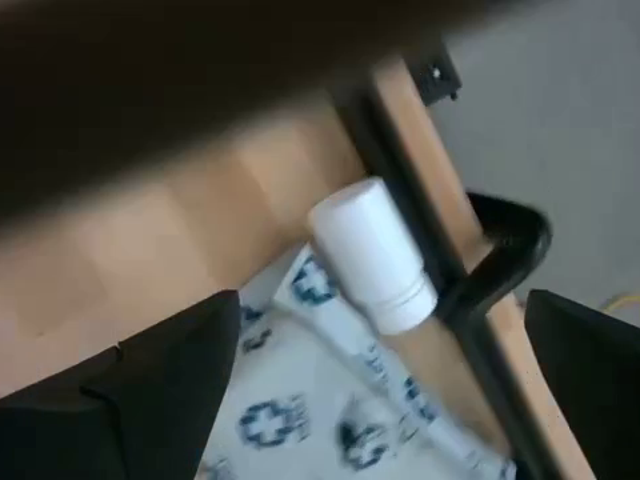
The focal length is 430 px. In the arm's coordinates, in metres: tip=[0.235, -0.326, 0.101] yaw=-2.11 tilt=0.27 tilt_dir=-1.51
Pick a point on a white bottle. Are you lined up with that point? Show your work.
White bottle: pixel (370, 254)
Spot straight below the gripper: (340, 250)
Gap right in the image ≈ 0.011 m
Gap up in the image ≈ -0.001 m
Image right, in the arm's axes = (cos(yaw), sin(yaw)) = (cos(-2.11), sin(-2.11)) = (-0.513, -0.858)
Image up, in the arm's axes = (-sin(yaw), cos(yaw)) = (0.858, -0.513)
Move = gap right × image right + gap up × image up = 0.011 × (-0.513, -0.858) + (-0.001) × (0.858, -0.513) = (-0.007, -0.009) m
Target = tip + move = (0.235, -0.326) + (-0.007, -0.009) = (0.228, -0.335) m
Distance to move = √((-0.007)² + (-0.009)²) = 0.011 m
Lined up (within 0.02 m)? 0.011 < 0.02, so yes
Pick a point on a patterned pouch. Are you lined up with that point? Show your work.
Patterned pouch: pixel (328, 399)
Spot straight below the gripper: (340, 250)
Gap right in the image ≈ -0.007 m
Gap up in the image ≈ -0.062 m
Image right, in the arm's axes = (cos(yaw), sin(yaw)) = (cos(-2.11), sin(-2.11)) = (-0.513, -0.858)
Image up, in the arm's axes = (-sin(yaw), cos(yaw)) = (0.858, -0.513)
Move = gap right × image right + gap up × image up = -0.007 × (-0.513, -0.858) + (-0.062) × (0.858, -0.513) = (-0.050, 0.038) m
Target = tip + move = (0.235, -0.326) + (-0.050, 0.038) = (0.185, -0.288) m
Distance to move = √((-0.050)² + 0.038²) = 0.063 m
Lined up (within 0.02 m)? 0.063 ≥ 0.02, so no
